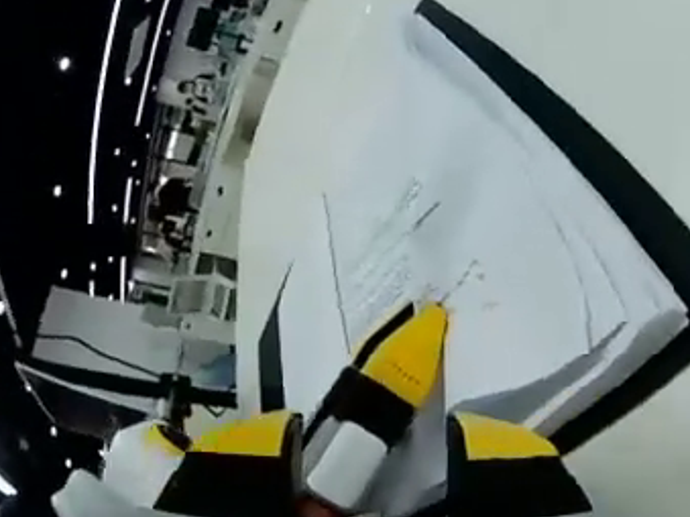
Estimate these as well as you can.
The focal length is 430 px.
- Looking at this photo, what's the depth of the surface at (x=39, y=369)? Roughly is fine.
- Roughly 51 cm.
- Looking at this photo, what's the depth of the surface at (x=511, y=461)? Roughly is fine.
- Roughly 8 cm.
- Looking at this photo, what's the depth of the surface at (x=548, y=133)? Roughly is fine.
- Roughly 16 cm.
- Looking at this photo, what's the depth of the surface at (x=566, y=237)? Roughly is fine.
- Roughly 13 cm.
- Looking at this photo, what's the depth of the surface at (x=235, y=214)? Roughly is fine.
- Roughly 285 cm.
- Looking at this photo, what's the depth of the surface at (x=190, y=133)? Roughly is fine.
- Roughly 558 cm.
